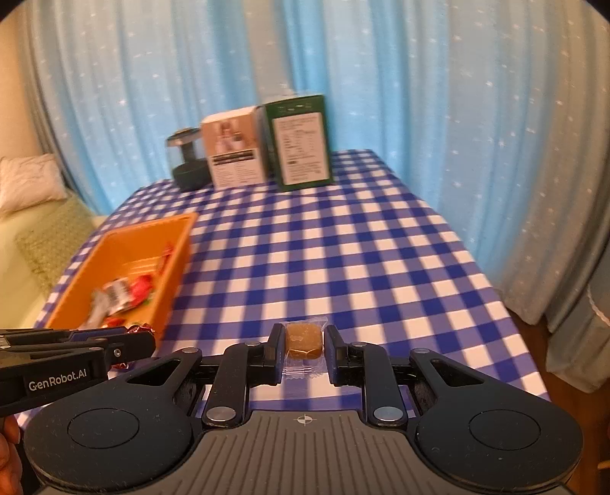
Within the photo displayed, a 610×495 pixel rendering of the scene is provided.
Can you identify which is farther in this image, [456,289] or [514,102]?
[514,102]

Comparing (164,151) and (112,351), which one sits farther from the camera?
(164,151)

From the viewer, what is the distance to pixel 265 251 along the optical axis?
0.460 metres

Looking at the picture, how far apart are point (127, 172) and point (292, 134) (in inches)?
40.43

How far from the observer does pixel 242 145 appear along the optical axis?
627 millimetres

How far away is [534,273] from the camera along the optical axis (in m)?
0.938

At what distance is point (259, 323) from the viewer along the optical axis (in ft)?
1.132

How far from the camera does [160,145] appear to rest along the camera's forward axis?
3.263ft

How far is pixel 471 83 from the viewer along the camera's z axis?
600 mm

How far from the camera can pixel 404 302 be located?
33.7 cm

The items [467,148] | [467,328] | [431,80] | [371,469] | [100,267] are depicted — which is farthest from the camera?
[467,148]

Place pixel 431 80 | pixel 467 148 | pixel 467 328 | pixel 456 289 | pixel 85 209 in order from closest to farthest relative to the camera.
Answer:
pixel 467 328 < pixel 456 289 < pixel 431 80 < pixel 467 148 < pixel 85 209

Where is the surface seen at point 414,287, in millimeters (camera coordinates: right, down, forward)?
(144, 30, 354)

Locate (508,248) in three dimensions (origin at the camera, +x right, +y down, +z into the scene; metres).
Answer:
(0.857, -0.067, 0.980)

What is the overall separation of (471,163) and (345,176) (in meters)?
0.463

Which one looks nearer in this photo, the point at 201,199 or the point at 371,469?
the point at 371,469

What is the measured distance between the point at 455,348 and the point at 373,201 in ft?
1.108

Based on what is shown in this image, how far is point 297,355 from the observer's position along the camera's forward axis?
0.415ft

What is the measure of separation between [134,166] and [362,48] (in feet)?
3.404

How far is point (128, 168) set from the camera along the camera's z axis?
1112 millimetres

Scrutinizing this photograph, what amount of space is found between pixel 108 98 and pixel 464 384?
1.403 meters

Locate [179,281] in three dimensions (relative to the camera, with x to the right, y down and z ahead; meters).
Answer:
(-0.194, 0.028, 0.418)

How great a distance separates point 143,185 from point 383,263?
3.803ft
